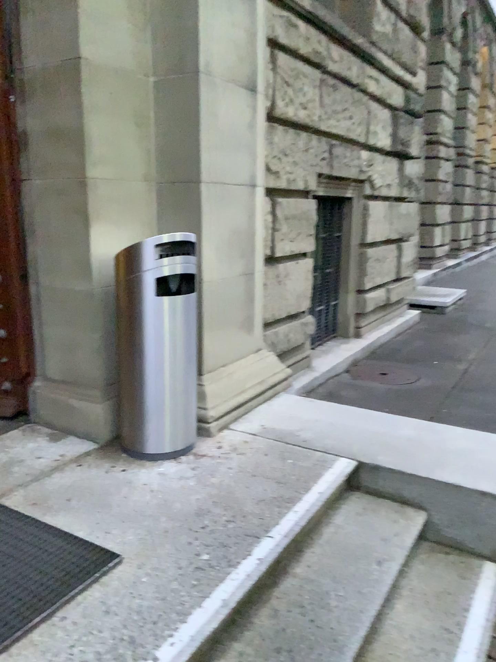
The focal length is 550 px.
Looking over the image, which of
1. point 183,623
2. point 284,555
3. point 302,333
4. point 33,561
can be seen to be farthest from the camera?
point 302,333

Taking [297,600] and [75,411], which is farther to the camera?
[75,411]

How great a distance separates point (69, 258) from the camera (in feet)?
8.84

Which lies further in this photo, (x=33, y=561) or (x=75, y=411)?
(x=75, y=411)

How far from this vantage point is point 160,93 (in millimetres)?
2777

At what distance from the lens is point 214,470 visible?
8.18ft

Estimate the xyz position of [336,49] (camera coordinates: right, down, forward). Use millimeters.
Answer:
(793, -2446, 4898)

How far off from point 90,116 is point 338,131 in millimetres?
3000

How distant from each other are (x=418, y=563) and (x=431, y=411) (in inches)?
85.8

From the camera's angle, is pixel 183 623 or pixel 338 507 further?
pixel 338 507

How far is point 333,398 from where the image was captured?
4.59 m

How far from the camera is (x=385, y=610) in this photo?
81.3 inches

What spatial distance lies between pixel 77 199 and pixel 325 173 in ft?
8.94

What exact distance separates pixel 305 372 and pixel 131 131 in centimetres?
289

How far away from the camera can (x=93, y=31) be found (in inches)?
96.3

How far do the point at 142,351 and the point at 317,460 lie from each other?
976 millimetres

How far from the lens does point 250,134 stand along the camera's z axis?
3100 millimetres

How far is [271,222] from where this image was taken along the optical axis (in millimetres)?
4066

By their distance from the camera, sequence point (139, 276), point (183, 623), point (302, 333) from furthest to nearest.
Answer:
point (302, 333)
point (139, 276)
point (183, 623)

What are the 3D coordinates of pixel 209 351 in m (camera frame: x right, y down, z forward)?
(-0.20, 0.15, 2.93)

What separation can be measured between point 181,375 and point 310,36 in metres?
3.25

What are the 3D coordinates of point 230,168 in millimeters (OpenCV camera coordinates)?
(-91, -835, 2949)

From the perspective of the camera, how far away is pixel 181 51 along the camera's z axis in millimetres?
2729
